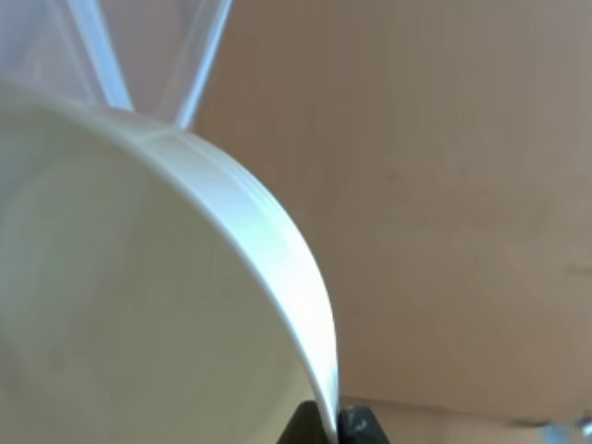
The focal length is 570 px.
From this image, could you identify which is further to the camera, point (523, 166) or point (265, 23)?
point (523, 166)

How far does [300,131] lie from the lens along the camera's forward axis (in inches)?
26.84

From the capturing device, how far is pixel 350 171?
0.722m

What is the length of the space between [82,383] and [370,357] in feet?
3.479

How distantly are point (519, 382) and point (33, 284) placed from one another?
115.6cm

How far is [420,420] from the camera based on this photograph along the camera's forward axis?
1.295 metres

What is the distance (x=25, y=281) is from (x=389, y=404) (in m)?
1.284

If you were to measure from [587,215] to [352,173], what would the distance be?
30.8cm

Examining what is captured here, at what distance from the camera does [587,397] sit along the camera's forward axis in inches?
44.42

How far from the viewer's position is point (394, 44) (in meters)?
0.561

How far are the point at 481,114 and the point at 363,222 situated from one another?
0.247 m

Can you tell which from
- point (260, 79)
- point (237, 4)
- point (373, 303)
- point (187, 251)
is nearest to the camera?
point (187, 251)

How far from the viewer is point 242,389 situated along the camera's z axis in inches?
5.09

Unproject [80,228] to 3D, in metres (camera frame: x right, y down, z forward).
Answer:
(-0.048, 0.002, 0.130)

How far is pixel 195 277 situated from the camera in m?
0.128

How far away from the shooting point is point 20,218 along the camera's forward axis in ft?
0.429

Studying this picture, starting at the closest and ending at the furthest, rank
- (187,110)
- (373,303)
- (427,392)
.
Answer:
(187,110), (373,303), (427,392)

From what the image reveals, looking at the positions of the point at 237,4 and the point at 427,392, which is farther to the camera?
the point at 427,392

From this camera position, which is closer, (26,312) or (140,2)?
(26,312)

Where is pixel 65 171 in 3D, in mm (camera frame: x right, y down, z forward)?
(-50, -11, 127)

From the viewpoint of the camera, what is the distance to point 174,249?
12.8 cm

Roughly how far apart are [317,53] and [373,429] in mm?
548

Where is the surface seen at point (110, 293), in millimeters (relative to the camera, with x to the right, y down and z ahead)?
(-42, 16, 132)
